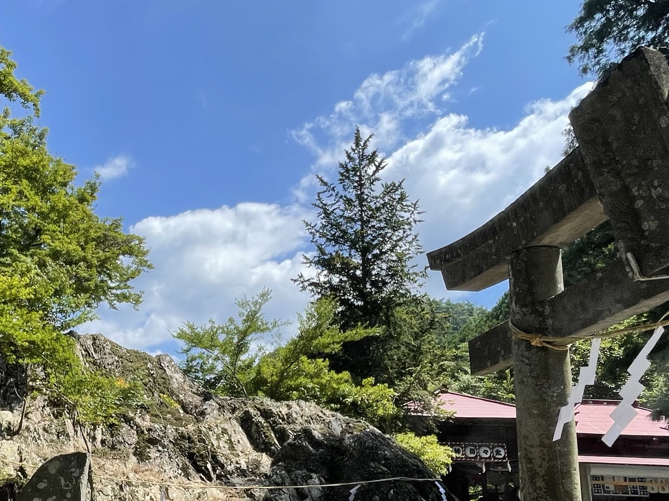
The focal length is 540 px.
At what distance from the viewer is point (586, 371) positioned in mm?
2833

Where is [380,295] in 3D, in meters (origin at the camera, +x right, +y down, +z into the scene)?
(1.12, 1.53, 17.17)

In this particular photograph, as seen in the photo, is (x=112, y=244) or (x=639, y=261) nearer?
(x=639, y=261)

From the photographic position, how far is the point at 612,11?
41.0 ft

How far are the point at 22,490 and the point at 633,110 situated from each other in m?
5.47

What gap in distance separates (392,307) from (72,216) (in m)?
9.78

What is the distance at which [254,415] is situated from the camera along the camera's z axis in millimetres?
10300

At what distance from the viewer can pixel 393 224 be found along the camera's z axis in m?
18.3

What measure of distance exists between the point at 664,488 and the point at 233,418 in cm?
1213

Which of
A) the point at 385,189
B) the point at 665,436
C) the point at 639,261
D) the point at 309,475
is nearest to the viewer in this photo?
the point at 639,261

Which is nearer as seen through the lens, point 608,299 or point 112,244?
point 608,299

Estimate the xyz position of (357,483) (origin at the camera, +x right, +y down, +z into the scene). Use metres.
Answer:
(0.30, 3.56, 8.06)

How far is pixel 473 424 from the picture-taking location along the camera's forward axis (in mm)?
15919

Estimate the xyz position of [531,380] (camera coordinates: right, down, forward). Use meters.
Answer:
(0.93, 0.69, 3.00)

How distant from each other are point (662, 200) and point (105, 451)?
8610mm

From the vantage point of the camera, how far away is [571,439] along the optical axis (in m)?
2.94

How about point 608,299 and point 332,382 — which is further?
point 332,382

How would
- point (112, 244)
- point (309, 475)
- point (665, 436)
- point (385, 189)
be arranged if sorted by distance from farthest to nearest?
point (385, 189), point (665, 436), point (112, 244), point (309, 475)

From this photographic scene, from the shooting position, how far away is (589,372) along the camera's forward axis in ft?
9.21

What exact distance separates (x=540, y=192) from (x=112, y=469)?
24.6 feet

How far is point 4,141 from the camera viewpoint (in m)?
10.2

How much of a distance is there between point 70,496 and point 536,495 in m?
3.96

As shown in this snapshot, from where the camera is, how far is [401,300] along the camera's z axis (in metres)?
17.2
